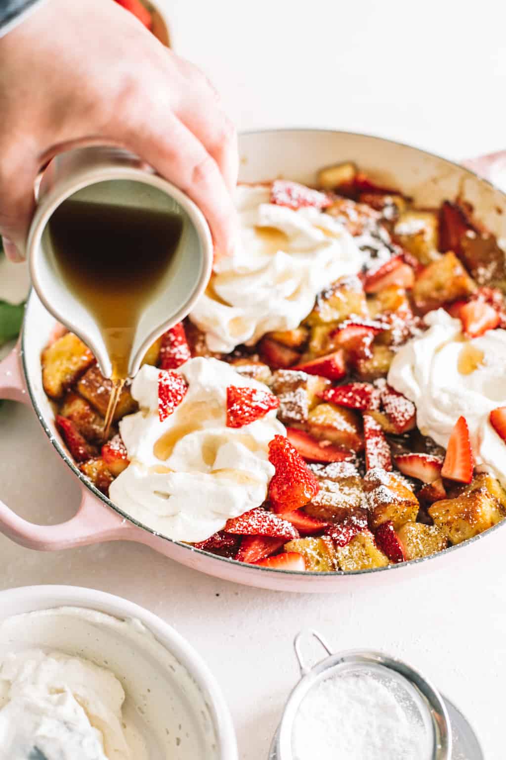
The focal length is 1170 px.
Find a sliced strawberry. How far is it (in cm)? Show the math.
Pixel: (289, 477)
Opposite edges: (280, 435), (296, 508)
Span in the image = sqrt((296 - 280)^2 + (508 - 435)^2) = 75 px
Actual span: about 3.7 cm
Depth = focal length * actual span / span in the image = 1170 * 3.7 / 75 = 57.7 cm
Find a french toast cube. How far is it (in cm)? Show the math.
Pixel: (63, 364)
Opposite edges: (48, 395), (78, 338)
Span in the image = sqrt((78 - 48)^2 + (395 - 338)^2) = 64 px
Actual span: about 3.5 cm
Depth = focal length * actual span / span in the image = 1170 * 3.5 / 64 = 64.0 cm
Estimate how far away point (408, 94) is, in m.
0.838
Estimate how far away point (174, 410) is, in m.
0.605
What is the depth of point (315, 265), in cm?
67.0
